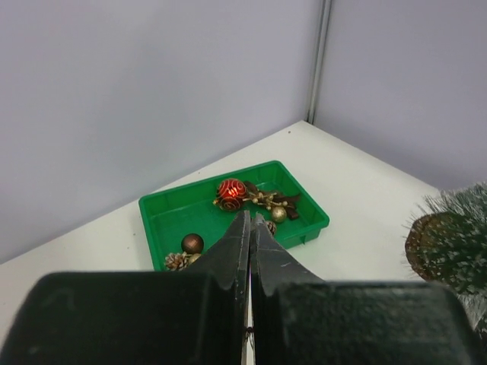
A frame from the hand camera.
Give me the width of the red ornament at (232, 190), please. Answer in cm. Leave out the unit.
6.9
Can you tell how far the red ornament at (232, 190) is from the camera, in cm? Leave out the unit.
70.1
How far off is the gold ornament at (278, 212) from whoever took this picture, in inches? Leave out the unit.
27.4
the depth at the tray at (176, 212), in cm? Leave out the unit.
73.3
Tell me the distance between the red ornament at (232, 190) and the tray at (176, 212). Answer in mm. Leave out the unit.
153
